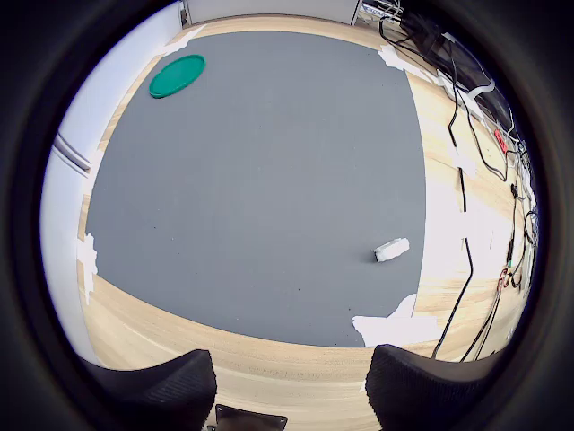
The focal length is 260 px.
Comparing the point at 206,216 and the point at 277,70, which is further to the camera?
the point at 277,70

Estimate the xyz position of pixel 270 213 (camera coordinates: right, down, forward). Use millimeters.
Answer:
(-16, -8, 213)

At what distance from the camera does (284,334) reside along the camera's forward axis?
0.645 feet

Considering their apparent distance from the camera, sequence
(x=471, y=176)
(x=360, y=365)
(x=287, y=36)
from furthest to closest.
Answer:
(x=287, y=36)
(x=471, y=176)
(x=360, y=365)

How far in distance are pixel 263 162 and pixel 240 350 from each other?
0.17 metres

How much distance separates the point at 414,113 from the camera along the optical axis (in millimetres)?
239

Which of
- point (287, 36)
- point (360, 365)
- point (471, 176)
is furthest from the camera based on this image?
point (287, 36)

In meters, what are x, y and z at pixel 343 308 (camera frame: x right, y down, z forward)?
(0.045, 0.073, 0.201)

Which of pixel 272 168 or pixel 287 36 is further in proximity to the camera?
pixel 287 36

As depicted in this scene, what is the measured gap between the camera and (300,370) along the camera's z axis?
191 mm

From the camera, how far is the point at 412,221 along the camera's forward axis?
8.50 inches

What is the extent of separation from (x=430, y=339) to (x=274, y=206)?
0.722 feet

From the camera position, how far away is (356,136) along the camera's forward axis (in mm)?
229

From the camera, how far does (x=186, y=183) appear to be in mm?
216

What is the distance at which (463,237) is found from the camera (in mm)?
216

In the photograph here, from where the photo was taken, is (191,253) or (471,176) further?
(471,176)

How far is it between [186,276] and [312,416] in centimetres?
20.1

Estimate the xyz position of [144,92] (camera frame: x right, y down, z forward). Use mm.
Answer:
(-206, -185, 236)

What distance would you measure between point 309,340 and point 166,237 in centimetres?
15.7

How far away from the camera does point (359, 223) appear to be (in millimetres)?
214

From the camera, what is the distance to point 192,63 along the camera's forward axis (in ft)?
0.79

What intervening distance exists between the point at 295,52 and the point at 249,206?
215 millimetres

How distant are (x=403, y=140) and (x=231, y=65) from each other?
221 mm
